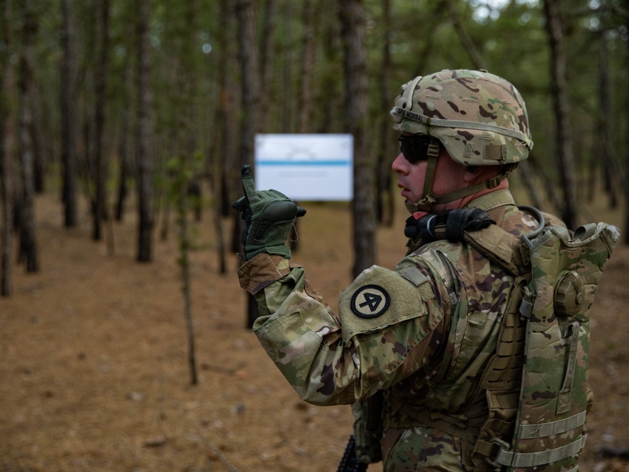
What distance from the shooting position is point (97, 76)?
44.0ft

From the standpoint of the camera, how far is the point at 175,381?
6376mm

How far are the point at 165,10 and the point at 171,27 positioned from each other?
1.21 metres

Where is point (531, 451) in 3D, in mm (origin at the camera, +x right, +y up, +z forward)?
(729, -722, 1927)

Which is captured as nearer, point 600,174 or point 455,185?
point 455,185

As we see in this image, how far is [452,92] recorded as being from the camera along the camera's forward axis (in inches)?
80.2

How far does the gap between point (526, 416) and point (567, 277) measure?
476mm

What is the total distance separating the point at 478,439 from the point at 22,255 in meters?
10.6

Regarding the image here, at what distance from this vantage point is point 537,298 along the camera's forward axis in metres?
1.82

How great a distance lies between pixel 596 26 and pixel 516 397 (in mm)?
19391

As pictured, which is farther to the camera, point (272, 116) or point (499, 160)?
point (272, 116)

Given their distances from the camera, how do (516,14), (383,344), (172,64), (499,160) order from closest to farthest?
(383,344), (499,160), (516,14), (172,64)

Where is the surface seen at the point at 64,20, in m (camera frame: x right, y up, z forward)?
(-5.20, 4.48, 12.06)

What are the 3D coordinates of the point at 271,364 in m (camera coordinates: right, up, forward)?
(-0.53, -1.57, 7.07)

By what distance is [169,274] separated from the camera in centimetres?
1119

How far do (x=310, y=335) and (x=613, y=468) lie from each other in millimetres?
3795

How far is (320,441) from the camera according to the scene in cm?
523

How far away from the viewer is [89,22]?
50.8 ft

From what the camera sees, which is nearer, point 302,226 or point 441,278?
point 441,278

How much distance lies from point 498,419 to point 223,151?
1498 cm

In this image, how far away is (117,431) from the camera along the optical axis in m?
5.18

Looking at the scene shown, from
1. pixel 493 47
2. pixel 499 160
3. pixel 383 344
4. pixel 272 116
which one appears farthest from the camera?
pixel 272 116

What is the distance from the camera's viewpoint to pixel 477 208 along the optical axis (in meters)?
1.98
